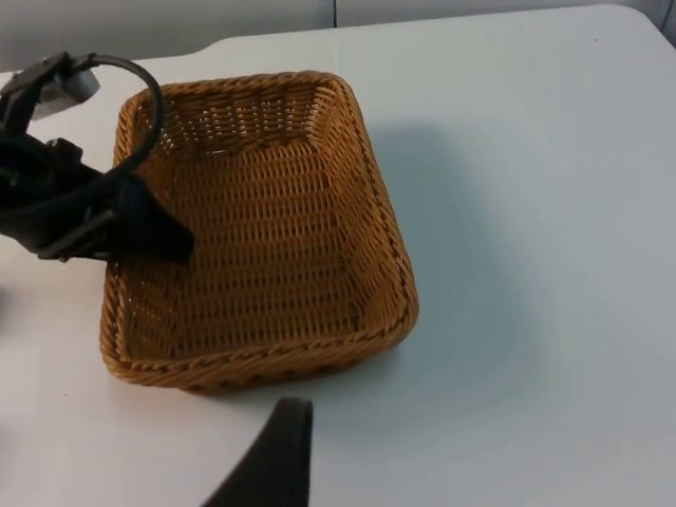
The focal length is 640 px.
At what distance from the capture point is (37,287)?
0.508 metres

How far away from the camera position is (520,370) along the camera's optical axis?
0.446 m

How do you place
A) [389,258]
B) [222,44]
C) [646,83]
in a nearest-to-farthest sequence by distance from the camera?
[389,258] → [646,83] → [222,44]

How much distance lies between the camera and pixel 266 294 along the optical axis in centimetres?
49.0

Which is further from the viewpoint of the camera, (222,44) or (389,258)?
(222,44)

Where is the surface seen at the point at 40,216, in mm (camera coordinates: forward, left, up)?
(364, 166, 31)

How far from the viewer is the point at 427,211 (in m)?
0.550

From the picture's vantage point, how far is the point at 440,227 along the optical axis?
0.537 meters

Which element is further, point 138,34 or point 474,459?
point 138,34

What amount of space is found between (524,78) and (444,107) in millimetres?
98

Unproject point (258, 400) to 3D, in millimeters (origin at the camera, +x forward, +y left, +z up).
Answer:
(437, 53, -87)

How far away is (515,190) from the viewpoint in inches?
22.16

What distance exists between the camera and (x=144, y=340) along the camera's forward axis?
420mm

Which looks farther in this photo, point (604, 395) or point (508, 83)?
point (508, 83)

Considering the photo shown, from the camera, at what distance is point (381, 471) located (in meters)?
0.402

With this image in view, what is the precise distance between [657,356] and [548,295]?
8.3cm

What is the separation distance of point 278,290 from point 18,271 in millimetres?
212

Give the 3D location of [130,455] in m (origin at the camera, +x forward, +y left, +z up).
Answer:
(0.414, 0.132, -0.117)

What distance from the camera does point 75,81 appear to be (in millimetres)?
417

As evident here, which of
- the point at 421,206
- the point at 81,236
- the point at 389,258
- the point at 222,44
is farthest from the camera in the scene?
the point at 222,44

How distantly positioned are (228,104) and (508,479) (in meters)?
0.379

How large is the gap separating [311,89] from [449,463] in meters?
0.338

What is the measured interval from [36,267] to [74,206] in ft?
0.575
